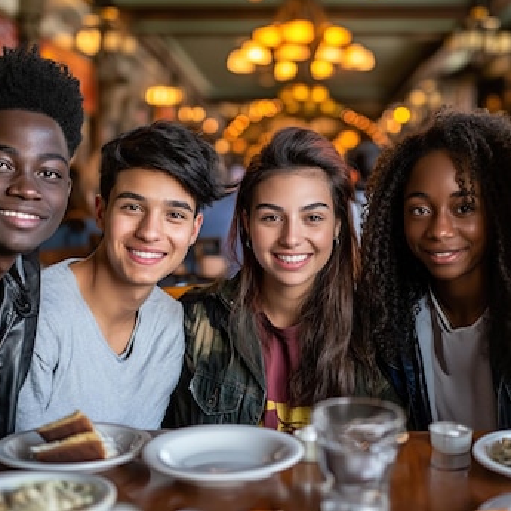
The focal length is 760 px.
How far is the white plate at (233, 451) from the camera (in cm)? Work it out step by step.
Edges: (142, 454), (303, 454)
Physical size: about 33.2 cm
Apparent size = 303 - 142 = 161 px
Depth = focal length * physical size / apparent size = 760 * 33.2 / 161 = 156.7 cm
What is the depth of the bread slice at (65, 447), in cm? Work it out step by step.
Edges: (30, 455), (105, 444)
Physical size: about 14.9 cm
Apparent size = sqrt((105 - 30)^2 + (455 - 444)^2) = 76 px
Depth = focal length * physical size / apparent size = 760 * 14.9 / 76 = 149.0 cm
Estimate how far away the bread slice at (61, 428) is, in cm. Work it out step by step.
Edges: (38, 434), (90, 419)
Physical size: about 10.8 cm
Apparent size = sqrt((90 - 38)^2 + (434 - 419)^2) = 54 px
Depth = focal length * physical size / apparent size = 760 * 10.8 / 54 = 152.0 cm
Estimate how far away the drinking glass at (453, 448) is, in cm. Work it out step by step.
Edges: (450, 421), (450, 470)
Physical size: about 10.4 cm
Apparent size = 470 - 421 = 49 px
Depth = focal length * physical size / apparent size = 760 * 10.4 / 49 = 161.3 cm
